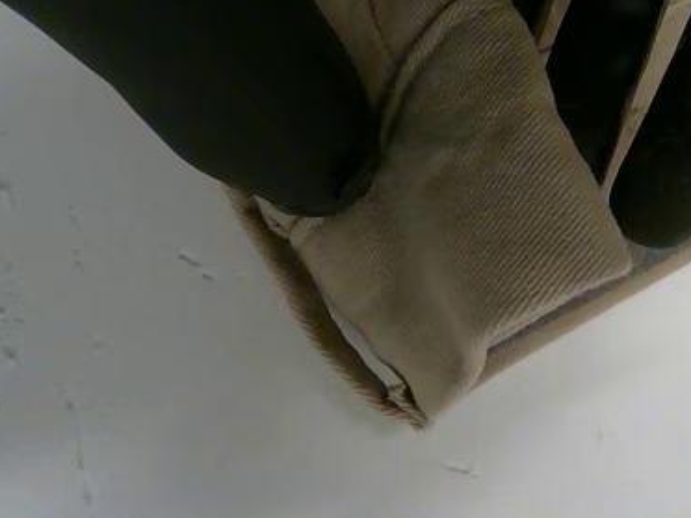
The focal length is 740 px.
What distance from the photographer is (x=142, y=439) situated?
5.05 inches

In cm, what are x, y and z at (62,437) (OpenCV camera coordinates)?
(-4.5, 2.9, 12.5)

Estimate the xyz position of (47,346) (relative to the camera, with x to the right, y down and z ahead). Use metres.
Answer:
(-0.048, 0.014, 0.126)

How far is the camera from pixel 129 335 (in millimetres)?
130

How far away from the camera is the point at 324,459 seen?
0.14 m

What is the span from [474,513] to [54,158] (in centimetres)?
10.1

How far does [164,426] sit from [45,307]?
0.03m

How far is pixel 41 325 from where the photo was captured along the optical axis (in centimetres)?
12.6

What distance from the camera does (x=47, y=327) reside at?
127mm

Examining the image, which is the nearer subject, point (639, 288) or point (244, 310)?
point (244, 310)

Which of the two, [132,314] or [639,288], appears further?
[639,288]

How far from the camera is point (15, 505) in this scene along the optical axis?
123mm

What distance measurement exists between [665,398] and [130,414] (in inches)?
4.45

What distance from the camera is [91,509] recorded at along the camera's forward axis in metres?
0.12

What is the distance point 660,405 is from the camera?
0.524 feet

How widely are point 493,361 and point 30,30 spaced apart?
0.10m

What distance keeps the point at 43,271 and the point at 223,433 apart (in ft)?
0.13

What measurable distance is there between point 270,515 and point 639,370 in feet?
0.28

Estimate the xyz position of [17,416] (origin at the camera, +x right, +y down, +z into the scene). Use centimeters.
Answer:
(-5.2, 2.5, 12.4)

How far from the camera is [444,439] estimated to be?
0.469 ft
